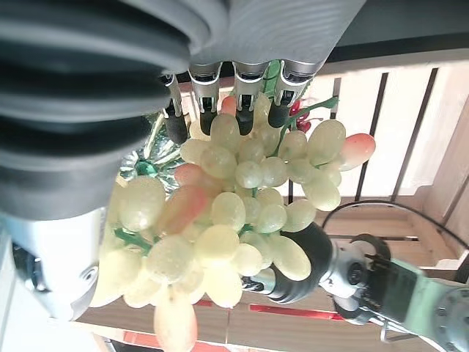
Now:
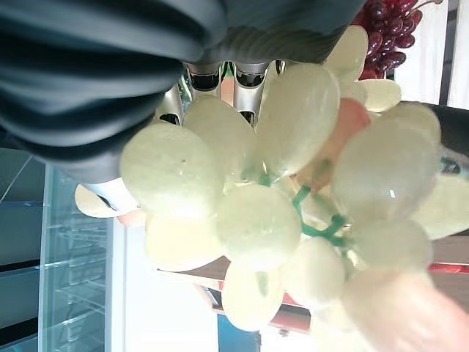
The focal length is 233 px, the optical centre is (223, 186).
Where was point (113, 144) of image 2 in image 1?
moved
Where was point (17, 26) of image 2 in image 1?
on the gripper
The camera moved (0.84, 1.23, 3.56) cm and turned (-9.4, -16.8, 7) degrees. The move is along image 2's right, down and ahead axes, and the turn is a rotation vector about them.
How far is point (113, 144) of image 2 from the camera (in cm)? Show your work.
In image 1: it moved, so can't triangulate
Estimated depth: about 6.0 cm
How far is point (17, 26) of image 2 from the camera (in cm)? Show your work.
In image 1: it moves with the camera, so can't triangulate
Estimated depth: about 4.1 cm
